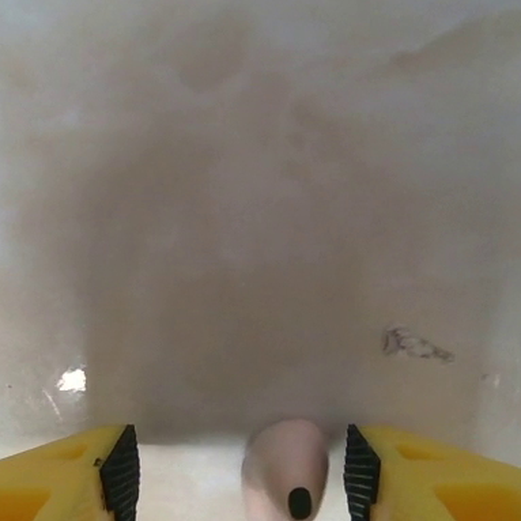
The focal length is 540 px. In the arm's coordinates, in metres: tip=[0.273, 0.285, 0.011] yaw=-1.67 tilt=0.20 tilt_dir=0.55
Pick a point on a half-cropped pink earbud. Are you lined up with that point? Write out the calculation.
Half-cropped pink earbud: pixel (286, 461)
Spot straight below the gripper: (244, 443)
Error right in the picture ≈ 0.008 m
Error up in the picture ≈ 0.001 m
Picture right, in the arm's axes = (cos(yaw), sin(yaw)) = (cos(-1.67), sin(-1.67)) = (-0.099, -0.995)
Picture up, in the arm's axes = (-sin(yaw), cos(yaw)) = (0.995, -0.099)
Move = error right × picture right + error up × picture up = 0.008 × (-0.099, -0.995) + 0.001 × (0.995, -0.099) = (0.000, -0.008) m
Target = tip + move = (0.273, 0.285) + (0.000, -0.008) = (0.273, 0.277) m
Length of the move = √(0.000² + (-0.008)²) = 0.008 m
Lined up (within 0.02 m)? 0.008 < 0.02, so yes
